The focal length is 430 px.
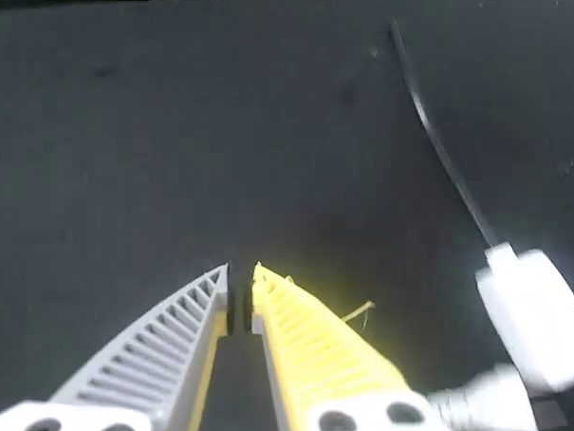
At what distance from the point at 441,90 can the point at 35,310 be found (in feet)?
0.671

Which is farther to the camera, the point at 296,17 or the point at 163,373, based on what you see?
the point at 296,17

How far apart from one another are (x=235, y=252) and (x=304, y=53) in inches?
3.97

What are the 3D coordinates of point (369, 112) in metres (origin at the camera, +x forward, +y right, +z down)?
(0.203, 0.039, -0.048)

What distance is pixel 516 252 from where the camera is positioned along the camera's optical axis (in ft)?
0.639

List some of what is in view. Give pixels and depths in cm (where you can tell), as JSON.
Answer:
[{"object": "thin black cable", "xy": [435, 139]}, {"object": "small white two-prong plug", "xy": [474, 414], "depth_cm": 17.4}, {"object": "white outlet socket", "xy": [540, 314], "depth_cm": 18.4}]

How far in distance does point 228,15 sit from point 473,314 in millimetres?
178

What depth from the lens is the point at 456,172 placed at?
0.655 feet

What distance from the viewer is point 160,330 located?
0.095m

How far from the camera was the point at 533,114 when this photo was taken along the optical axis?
0.209m

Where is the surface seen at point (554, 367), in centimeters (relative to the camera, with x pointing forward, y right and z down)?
(17.5, 10.6, 6.0)

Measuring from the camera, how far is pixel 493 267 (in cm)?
19.0

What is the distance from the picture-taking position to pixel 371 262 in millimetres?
189

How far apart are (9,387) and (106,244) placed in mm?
66

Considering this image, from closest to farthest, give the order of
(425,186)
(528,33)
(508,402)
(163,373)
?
1. (163,373)
2. (508,402)
3. (425,186)
4. (528,33)

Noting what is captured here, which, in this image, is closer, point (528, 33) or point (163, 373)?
point (163, 373)

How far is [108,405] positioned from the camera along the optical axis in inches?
2.98

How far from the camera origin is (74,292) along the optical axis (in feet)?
0.581
